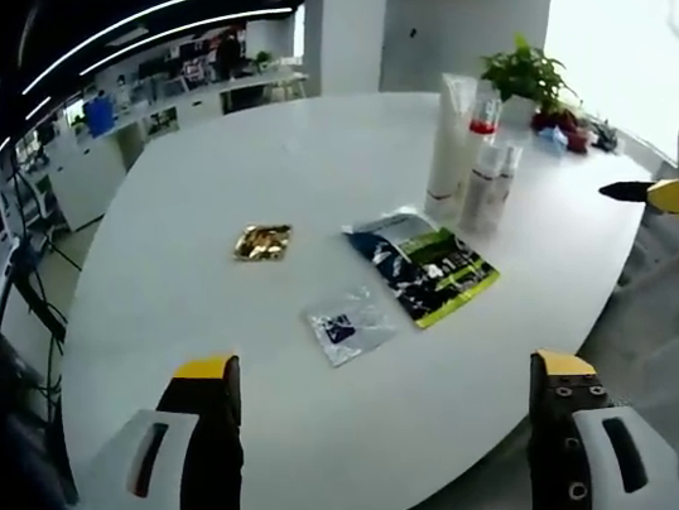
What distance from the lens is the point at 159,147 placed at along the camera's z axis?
2.269 ft

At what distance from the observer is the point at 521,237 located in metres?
0.300

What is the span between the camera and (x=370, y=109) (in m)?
0.807

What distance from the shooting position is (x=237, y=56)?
2819 mm

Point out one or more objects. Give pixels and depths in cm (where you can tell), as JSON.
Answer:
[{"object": "red collar", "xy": [484, 123], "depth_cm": 26.2}, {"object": "dark green packet", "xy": [424, 268], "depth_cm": 26.6}, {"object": "gold sachet", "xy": [261, 243], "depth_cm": 31.4}, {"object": "potted plant", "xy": [521, 72], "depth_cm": 63.2}, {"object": "small clear sachet", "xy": [345, 327]}, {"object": "tall white tube", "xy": [449, 142], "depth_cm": 26.0}]

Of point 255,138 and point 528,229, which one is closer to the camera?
point 528,229

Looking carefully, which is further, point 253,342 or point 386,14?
point 386,14

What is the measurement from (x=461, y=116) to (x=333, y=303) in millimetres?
241

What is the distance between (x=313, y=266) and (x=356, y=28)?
112.48 inches

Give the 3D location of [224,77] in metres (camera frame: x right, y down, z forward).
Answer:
(-1.714, -2.398, 2.864)

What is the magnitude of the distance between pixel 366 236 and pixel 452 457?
24.2 centimetres

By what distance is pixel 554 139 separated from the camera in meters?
0.554

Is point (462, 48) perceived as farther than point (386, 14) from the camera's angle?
No

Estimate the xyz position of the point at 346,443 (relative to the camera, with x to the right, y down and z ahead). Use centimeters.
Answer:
(0.0, 13.3, 15.4)

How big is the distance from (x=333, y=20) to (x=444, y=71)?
4.340 ft

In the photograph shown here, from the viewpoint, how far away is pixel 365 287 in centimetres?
25.8

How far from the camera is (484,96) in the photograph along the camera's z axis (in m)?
0.247

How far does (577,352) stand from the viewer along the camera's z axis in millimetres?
171
